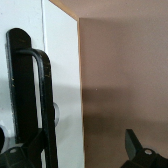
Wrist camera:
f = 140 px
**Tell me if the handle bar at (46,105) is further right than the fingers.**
no

